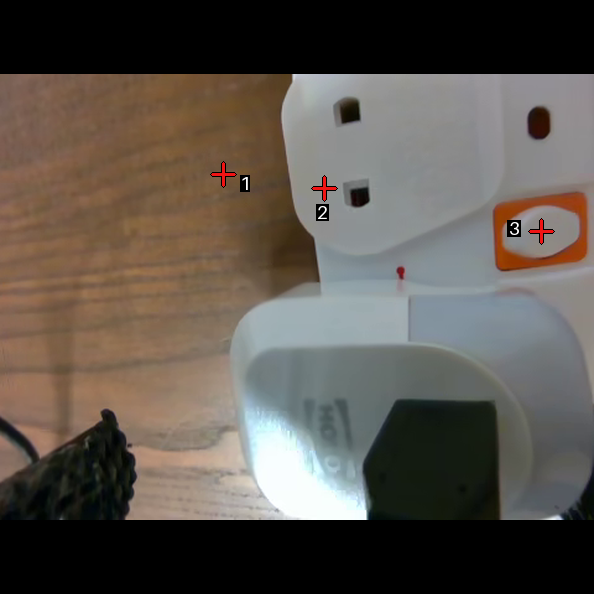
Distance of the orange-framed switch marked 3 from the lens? 0.086 meters
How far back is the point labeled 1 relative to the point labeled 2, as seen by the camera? 0.039 meters
